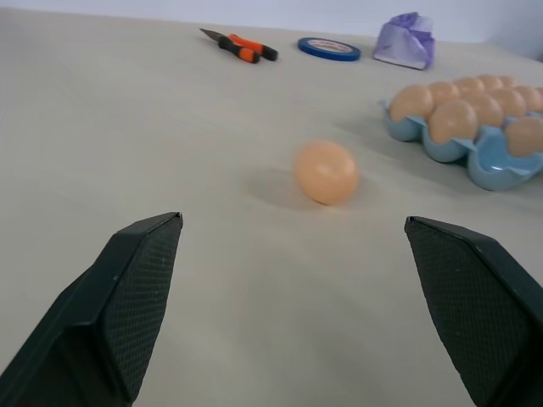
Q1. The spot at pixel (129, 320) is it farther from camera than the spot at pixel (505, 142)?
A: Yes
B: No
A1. B: No

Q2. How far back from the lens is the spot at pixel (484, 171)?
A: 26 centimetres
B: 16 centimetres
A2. A: 26 centimetres

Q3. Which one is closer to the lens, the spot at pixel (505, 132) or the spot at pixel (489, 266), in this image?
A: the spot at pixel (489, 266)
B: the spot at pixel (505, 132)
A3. A: the spot at pixel (489, 266)

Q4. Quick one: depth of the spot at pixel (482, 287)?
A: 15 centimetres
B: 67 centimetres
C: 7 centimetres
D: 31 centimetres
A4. C: 7 centimetres

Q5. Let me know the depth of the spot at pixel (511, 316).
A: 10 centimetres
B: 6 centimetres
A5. B: 6 centimetres

